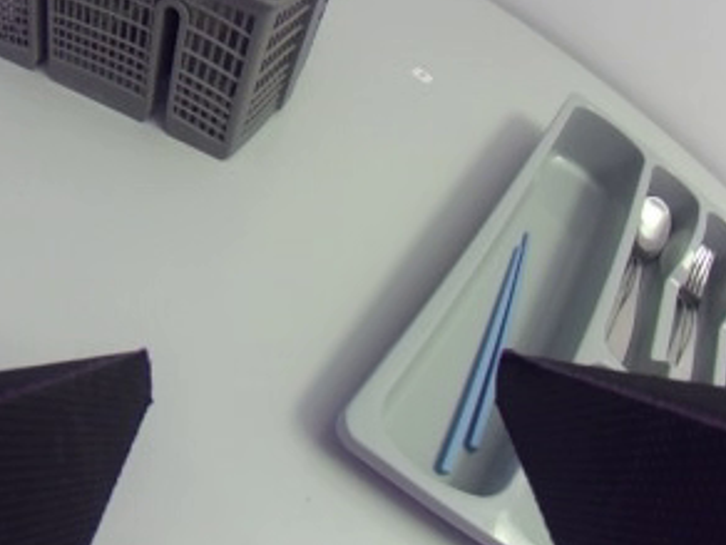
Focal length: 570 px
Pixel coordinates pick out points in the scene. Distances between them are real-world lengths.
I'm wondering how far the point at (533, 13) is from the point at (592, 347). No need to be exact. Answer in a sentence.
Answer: The real-world distance between the point at (592, 347) and the point at (533, 13) is approximately 517 mm.
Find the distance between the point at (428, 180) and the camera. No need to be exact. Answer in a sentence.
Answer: The point at (428, 180) appears at a camera distance of 399 mm.
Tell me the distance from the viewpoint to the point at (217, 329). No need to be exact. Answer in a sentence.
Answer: The camera is separated from the point at (217, 329) by 278 mm.
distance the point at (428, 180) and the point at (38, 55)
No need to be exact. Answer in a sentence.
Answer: As the crow flies, the point at (428, 180) to the point at (38, 55) is 290 mm.
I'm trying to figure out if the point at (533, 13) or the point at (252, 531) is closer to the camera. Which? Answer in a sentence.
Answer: Comparing the point at (533, 13) and the point at (252, 531), the smaller distance from the camera belongs to the point at (252, 531).
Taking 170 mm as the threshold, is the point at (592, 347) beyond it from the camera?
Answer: yep
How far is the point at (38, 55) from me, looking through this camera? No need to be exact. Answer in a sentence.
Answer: Along the camera's viewing axis, the point at (38, 55) is 317 mm out.
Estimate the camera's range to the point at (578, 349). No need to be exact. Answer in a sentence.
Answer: Relative to the camera, the point at (578, 349) sits at a depth of 293 mm.
